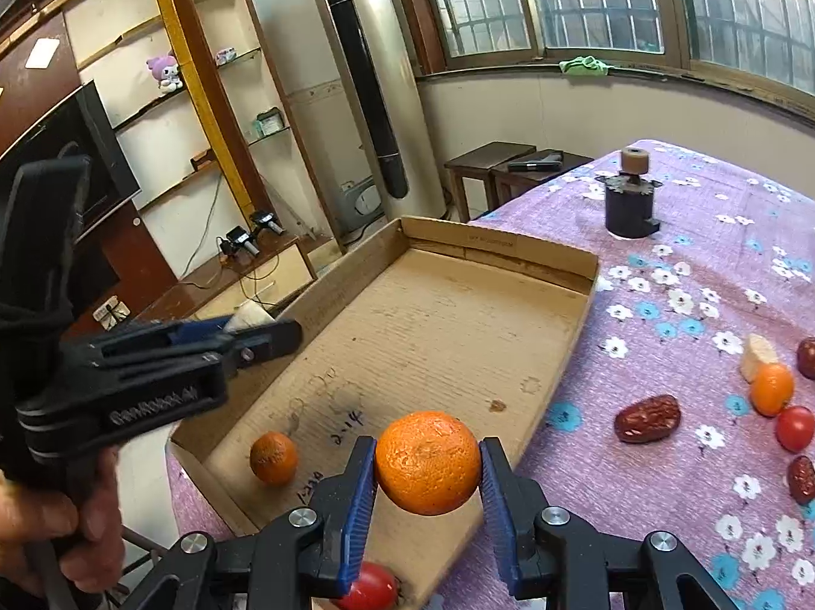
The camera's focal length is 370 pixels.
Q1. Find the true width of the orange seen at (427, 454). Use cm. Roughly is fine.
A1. The orange seen at (427, 454) measures 3 centimeters across.

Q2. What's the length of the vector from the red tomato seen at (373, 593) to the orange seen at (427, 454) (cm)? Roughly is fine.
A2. As the crow flies, the red tomato seen at (373, 593) to the orange seen at (427, 454) is 10 centimeters.

